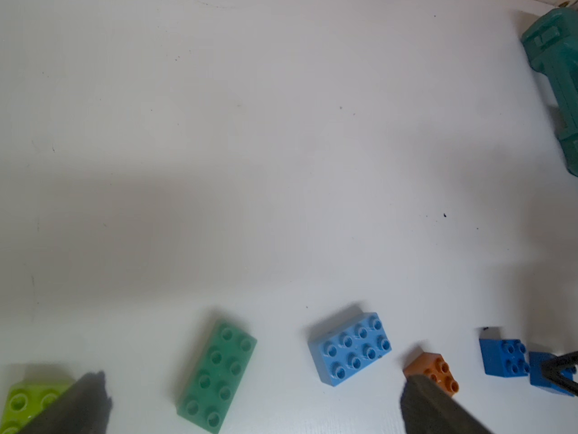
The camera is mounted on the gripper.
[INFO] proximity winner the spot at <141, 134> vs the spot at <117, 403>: the spot at <117, 403>
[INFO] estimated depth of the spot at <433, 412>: 0.083 m
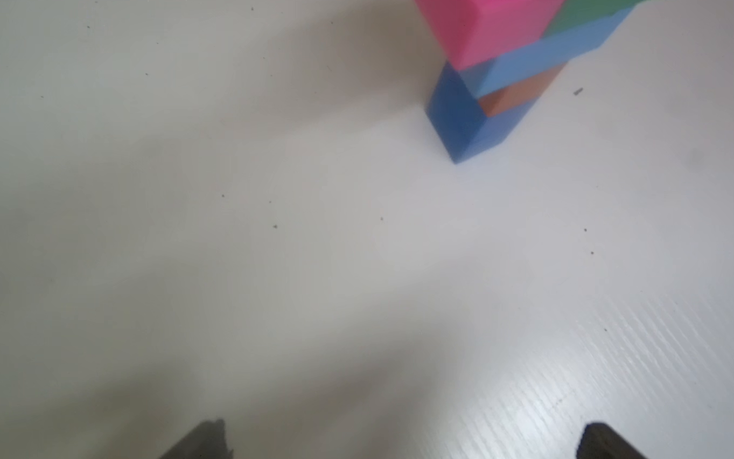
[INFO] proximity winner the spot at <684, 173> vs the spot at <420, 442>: the spot at <420, 442>
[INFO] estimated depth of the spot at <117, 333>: 0.139 m
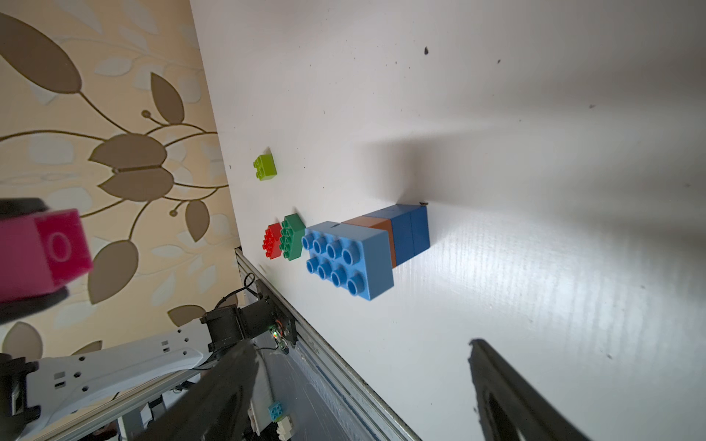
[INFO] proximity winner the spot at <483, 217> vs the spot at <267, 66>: the spot at <483, 217>
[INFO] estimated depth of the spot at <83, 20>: 0.561 m
